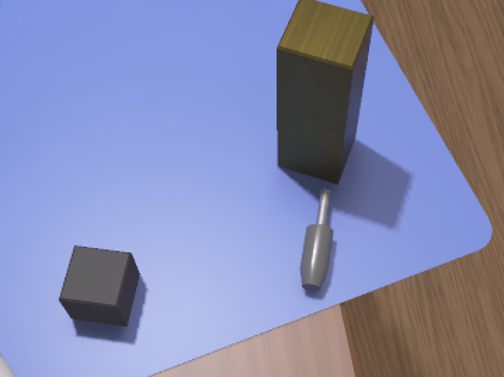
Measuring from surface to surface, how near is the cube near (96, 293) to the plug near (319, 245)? ~61mm
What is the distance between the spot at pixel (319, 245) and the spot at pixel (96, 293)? ~83mm
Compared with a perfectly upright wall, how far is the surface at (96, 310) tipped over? ~2 degrees
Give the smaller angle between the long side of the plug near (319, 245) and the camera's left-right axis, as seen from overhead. ~80 degrees
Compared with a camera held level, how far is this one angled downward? ~61 degrees
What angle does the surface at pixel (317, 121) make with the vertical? ~0 degrees
